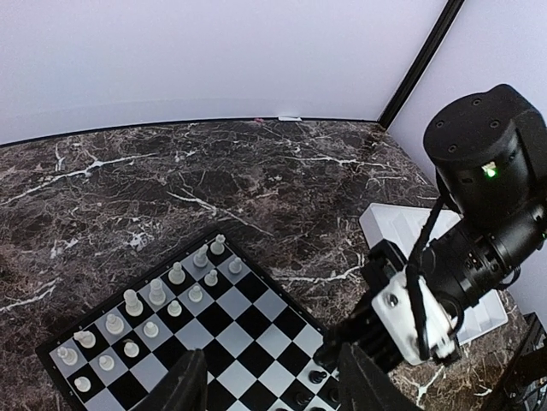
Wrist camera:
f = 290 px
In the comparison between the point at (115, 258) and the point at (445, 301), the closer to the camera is the point at (445, 301).
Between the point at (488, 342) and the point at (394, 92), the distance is 71.9 centimeters.
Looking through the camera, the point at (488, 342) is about 40.7 centimeters away.
